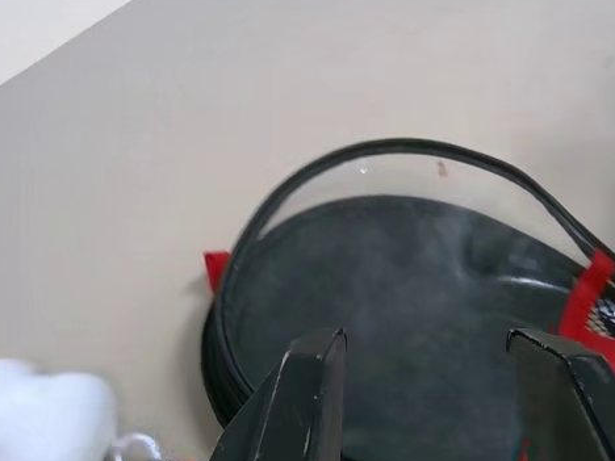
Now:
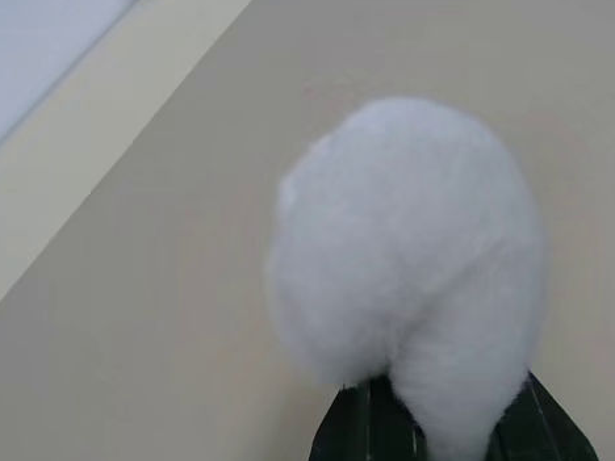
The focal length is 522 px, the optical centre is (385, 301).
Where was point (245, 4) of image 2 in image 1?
out of view
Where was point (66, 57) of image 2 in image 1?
out of view
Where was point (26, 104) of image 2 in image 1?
out of view
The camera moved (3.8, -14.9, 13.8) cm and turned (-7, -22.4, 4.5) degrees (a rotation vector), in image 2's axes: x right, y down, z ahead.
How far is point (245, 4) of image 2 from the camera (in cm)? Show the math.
In image 1: out of view, so can't triangulate
Depth ~ 37.5 cm
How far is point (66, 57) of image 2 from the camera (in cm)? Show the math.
In image 1: out of view, so can't triangulate
Depth ~ 47.9 cm
